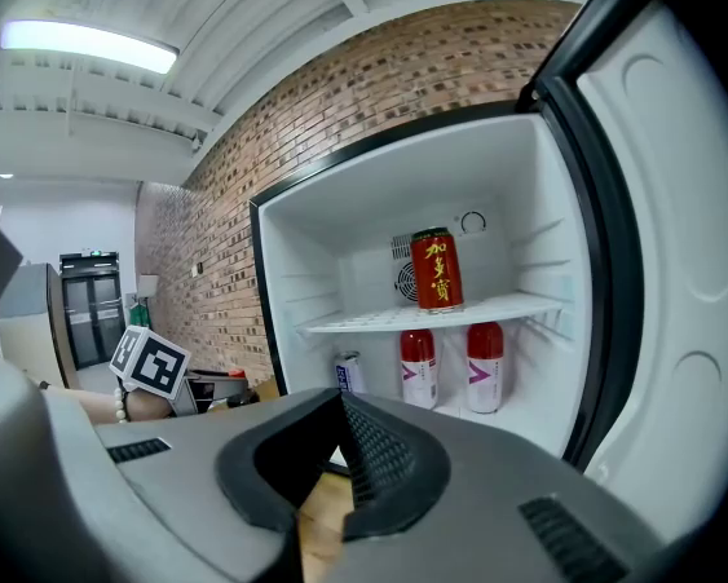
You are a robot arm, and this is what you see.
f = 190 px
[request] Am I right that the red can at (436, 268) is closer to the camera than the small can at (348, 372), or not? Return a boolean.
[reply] true
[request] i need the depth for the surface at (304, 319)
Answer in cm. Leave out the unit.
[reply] 32.1
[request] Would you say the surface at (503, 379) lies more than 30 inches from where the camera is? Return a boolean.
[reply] false
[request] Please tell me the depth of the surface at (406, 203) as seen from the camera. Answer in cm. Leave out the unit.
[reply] 32.9
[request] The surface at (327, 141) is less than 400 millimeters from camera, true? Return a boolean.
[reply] false
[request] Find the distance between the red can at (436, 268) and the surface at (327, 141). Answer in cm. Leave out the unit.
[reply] 84.8
